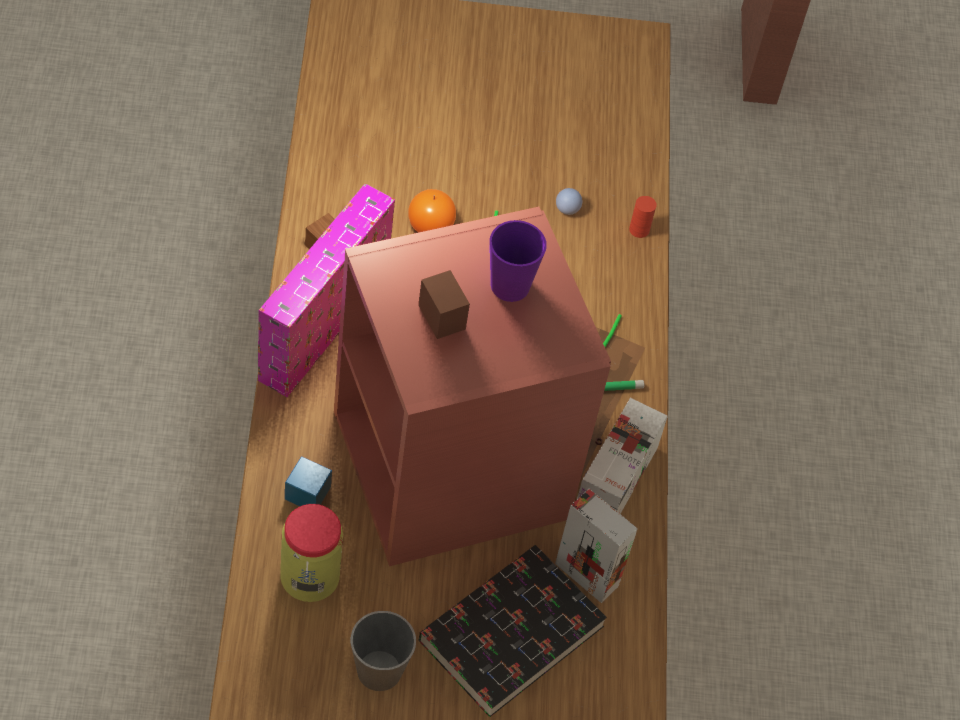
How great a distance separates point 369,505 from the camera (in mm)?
2980

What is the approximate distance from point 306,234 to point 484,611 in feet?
2.299

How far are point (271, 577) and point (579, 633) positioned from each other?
442mm

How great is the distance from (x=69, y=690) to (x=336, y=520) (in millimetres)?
928

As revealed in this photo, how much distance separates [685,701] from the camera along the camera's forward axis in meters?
3.609

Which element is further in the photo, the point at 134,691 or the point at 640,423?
the point at 134,691

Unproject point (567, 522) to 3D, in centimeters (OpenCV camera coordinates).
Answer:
(12.2, 22.6, 286.5)

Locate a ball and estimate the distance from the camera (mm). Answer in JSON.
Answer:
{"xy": [569, 201], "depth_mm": 3297}

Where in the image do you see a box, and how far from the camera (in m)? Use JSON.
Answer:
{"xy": [625, 454], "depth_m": 2.974}

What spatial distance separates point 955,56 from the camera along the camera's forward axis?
4.546m

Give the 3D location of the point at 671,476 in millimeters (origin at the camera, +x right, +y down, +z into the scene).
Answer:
(360, 219, 3865)

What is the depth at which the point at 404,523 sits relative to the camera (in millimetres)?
2847

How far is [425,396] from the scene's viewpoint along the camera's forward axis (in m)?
2.625

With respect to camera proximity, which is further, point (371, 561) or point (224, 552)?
point (224, 552)

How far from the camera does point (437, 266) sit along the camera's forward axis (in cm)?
274.2

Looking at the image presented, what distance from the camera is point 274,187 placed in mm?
4158

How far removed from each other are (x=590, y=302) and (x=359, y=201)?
41.7 centimetres

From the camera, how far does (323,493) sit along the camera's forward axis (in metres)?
2.972
